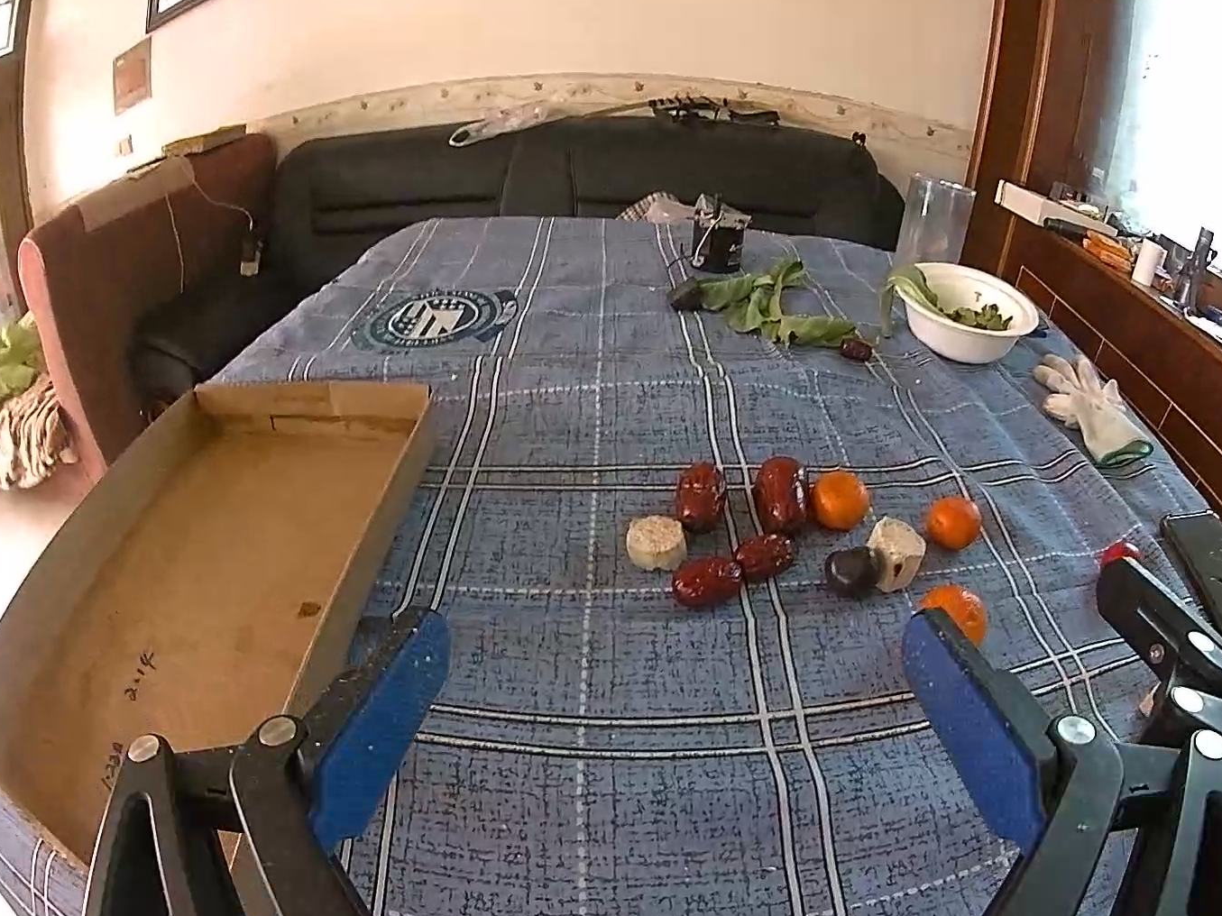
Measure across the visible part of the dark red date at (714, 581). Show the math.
Physical size ≈ 3.2 cm
Edges: (672, 586), (742, 578)
Size in the image = √((742 - 672)² + (586 - 578)²) = 70 px
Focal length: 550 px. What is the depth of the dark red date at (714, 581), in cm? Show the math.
Depth = focal length · physical size / size in the image = 550 · 3.2 / 70 = 25.1 cm
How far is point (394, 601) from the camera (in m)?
0.225
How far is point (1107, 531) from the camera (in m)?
0.296
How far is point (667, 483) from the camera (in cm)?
31.0
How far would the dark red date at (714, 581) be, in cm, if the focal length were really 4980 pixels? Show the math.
Depth = focal length · physical size / size in the image = 4980 · 3.2 / 70 = 227.7 cm
